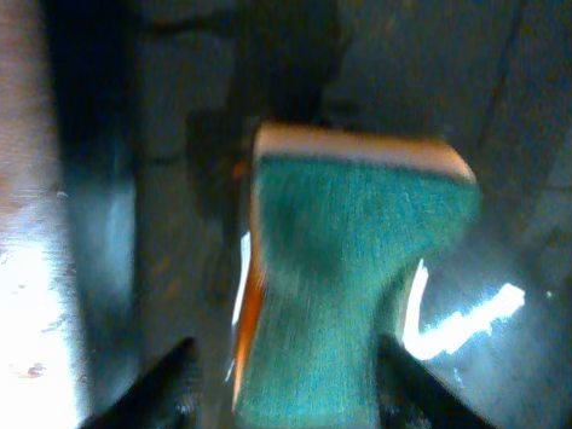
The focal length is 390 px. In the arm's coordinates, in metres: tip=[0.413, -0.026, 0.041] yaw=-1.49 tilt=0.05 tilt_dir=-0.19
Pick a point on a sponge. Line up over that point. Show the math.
Sponge: at (357, 218)
Where the gripper would land: (286, 323)
Offset right in the picture ≈ 0.016 m
Offset up in the picture ≈ 0.033 m
Picture right, in the arm's axes = (cos(yaw), sin(yaw)) = (cos(-1.49), sin(-1.49)) = (0.081, -0.997)
Picture up, in the arm's axes = (-sin(yaw), cos(yaw)) = (0.997, 0.081)
Move = offset right × picture right + offset up × picture up = 0.016 × (0.081, -0.997) + 0.033 × (0.997, 0.081) = (0.034, -0.013) m
Target = tip + move = (0.413, -0.026) + (0.034, -0.013) = (0.447, -0.039) m
Distance to move = √(0.034² + (-0.013)²) = 0.036 m
Lined up before moving (within 0.02 m)? 0.036 ≥ 0.02, so no
